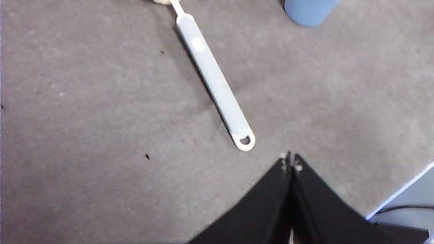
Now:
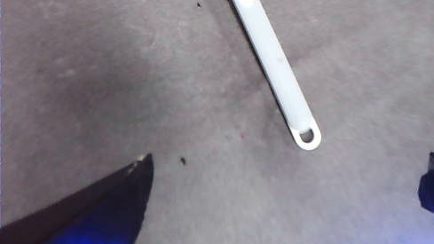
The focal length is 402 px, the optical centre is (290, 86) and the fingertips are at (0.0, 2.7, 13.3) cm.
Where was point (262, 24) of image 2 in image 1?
[210, 62]
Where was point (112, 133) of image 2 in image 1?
[92, 136]
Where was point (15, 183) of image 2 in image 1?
[15, 168]
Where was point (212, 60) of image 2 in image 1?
[171, 89]
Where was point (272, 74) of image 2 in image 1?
[217, 95]
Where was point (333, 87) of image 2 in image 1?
[265, 109]
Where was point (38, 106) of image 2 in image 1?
[36, 116]
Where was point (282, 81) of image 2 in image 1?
[225, 100]
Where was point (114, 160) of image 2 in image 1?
[94, 154]
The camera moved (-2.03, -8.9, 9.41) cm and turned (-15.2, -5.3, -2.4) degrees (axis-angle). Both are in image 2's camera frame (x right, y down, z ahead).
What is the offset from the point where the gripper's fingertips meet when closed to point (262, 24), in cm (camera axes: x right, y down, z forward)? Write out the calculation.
In image 1: (210, 62)
Lens distortion: small
With the camera's turn undone = (210, 62) rotated by (15.2, 5.3, 2.4) degrees = (248, -51)
Shift in y = -51 − 24 = -75 px
Pixels from centre = -51 − 86 = -137 px
Depth = (focal length × move down − pixels from centre × move ahead) ÷ shift = (402 × (-8.9) − (-137) × 9.41) ÷ (-75) = (-3577.8 − (-1289.17)) ÷ (-75) = -2288.63 ÷ (-75) = 30.5 cm
Right of the camera = (x − centre x) × depth ÷ focal length = (262 − 290) × 30.5 ÷ 402 = -2.1 cm
Down from the camera = (y − centre y) × depth ÷ focal length = (24 − 86) × 30.5 ÷ 402 = -4.7 cm
Offset = (right, down, depth) − fingertips = (-2.1, -4.7, 30.5) − (0.0, 2.7, 13.3) = (-2.1, -7.4, 17.2) cm
If I closed now, would that point be between the fingertips? no
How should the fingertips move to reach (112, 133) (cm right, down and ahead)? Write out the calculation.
In image 1: (92, 136)
Lens distortion: small
With the camera's turn undone = (92, 136) rotated by (15.2, 5.3, 2.4) degrees = (136, 21)
Shift in y = 21 − 133 = -112 px
Pixels from centre = 21 − 86 = -65 px
Depth = (focal length × move down − pixels from centre × move ahead) ÷ shift = (402 × (-8.9) − (-65) × 9.41) ÷ (-112) = (-3577.8 − (-611.65)) ÷ (-112) = -2966.15 ÷ (-112) = 26.5 cm
Right of the camera = (x − centre x) × depth ÷ focal length = (112 − 290) × 26.5 ÷ 402 = -11.7 cm
Down from the camera = (y − centre y) × depth ÷ focal length = (133 − 86) × 26.5 ÷ 402 = 3.1 cm
Offset = (right, down, depth) − fingertips = (-11.7, 3.1, 26.5) − (0.0, 2.7, 13.3) = (-11.7, 0.4, 13.2) cm
If I closed now, would that point be between the fingertips? no
